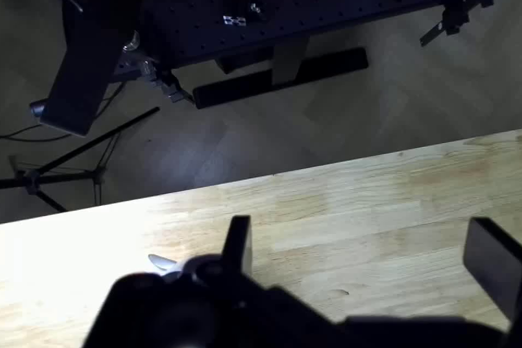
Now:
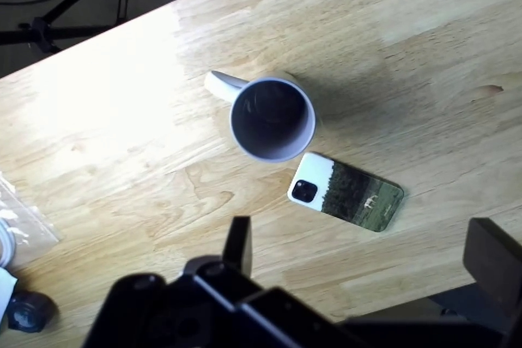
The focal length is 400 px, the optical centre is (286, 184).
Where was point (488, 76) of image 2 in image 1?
[339, 283]
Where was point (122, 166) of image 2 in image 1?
[64, 304]
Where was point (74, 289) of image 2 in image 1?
out of view
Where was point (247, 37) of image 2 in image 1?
[182, 230]
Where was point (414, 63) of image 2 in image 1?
[291, 266]
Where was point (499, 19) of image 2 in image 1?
[347, 249]
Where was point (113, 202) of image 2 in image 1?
[47, 331]
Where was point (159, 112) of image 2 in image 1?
[106, 268]
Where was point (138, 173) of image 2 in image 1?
[76, 311]
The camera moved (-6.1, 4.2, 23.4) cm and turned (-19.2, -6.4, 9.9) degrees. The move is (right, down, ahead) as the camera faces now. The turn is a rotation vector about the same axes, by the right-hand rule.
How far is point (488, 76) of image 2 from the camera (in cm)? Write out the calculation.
Same point in image 1: (339, 283)
Lens distortion: small
With the camera's turn undone = (339, 283) rotated by (19.2, 6.4, -9.9) degrees = (389, 134)
Parallax in x = 389 - 488 = -99 px
Pixels from centre = 389 - 286 = 103 px
Depth = (focal length * move right - pixels from centre * move ahead) / parallax = (400 * (-6.1) - 103 * 23.4) / (-99) = (-2440 - 2410.2) / (-99) = -4850.2 / (-99) = 49.0 cm
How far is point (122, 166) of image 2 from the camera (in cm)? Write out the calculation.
Same point in image 1: (64, 304)
Lens distortion: small
With the camera's turn undone = (64, 304) rotated by (19.2, 6.4, -9.9) degrees = (139, 193)
Parallax in y = 193 - 166 = 27 px
Pixels from centre = 193 - 184 = 9 px
Depth = (focal length * move down - pixels from centre * move ahead) / parallax = (400 * 4.2 - 9 * 23.4) / 27 = (1680 - 210.6) / 27 = 1469.4 / 27 = 54.4 cm
